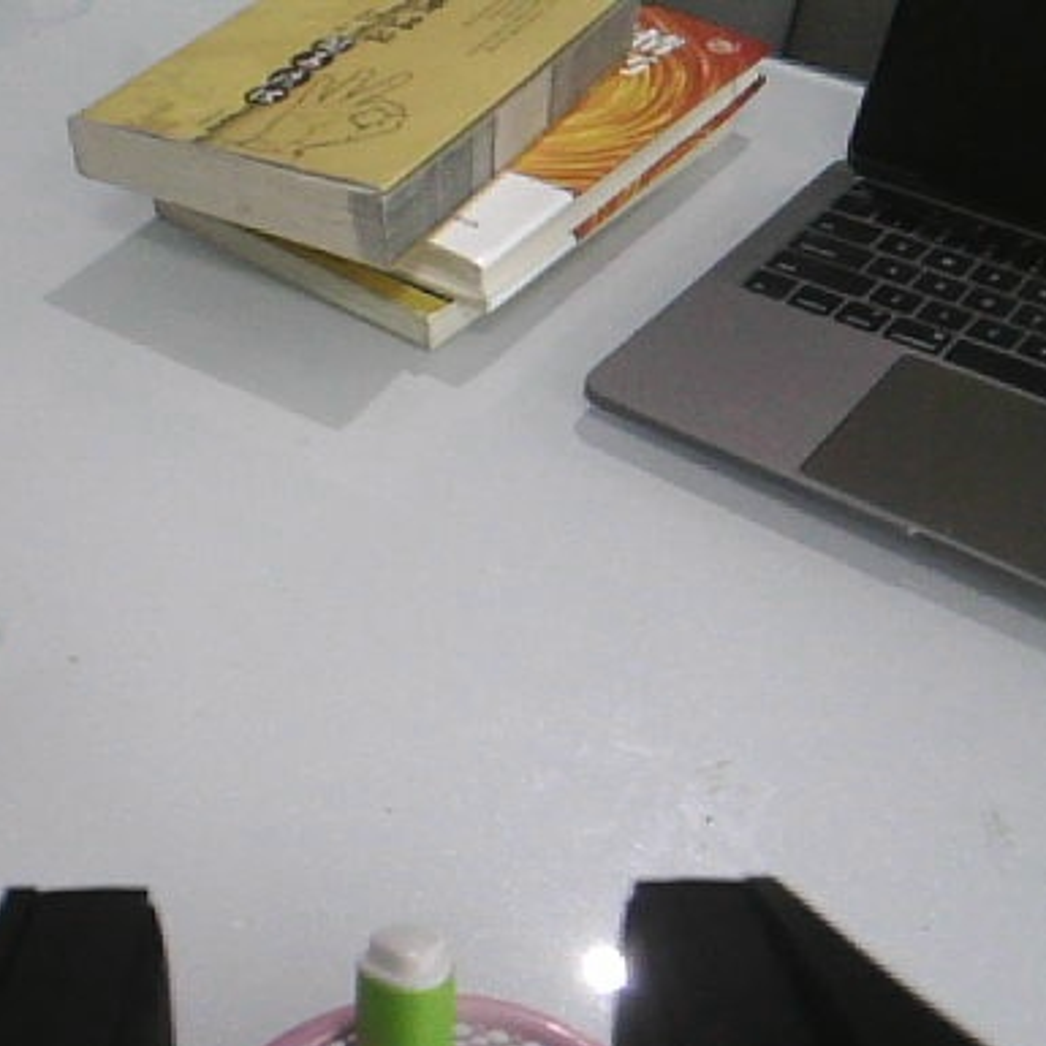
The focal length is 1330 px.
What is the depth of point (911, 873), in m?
0.347
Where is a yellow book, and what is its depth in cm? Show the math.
Pixel: (330, 123)
Endpoints: (71, 133), (542, 133)
Apparent size = 542 - 71 = 471 px
Real size ≈ 18.0 cm
Distance = focal length * real size / apparent size = 1330 * 18.0 / 471 = 50.8 cm
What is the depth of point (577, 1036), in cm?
21.5
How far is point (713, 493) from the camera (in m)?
0.447
